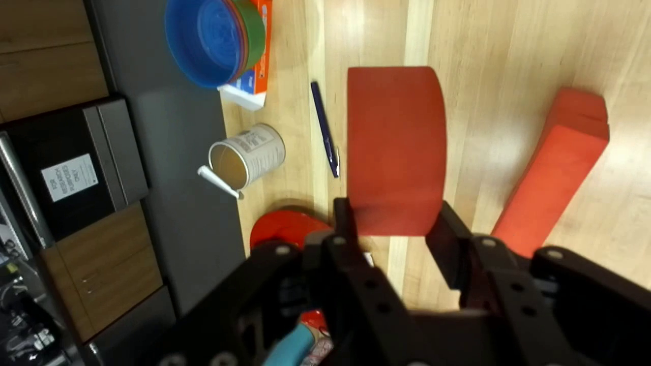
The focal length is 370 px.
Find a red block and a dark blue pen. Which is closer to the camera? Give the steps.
Red block: pixel (575, 136), depth ≈ 26.2 cm
Dark blue pen: pixel (333, 156), depth ≈ 52.3 cm
Compare the depths: 26.2 < 52.3
Closer: red block
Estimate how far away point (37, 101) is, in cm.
208.1
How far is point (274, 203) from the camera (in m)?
0.653
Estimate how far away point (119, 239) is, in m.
2.792
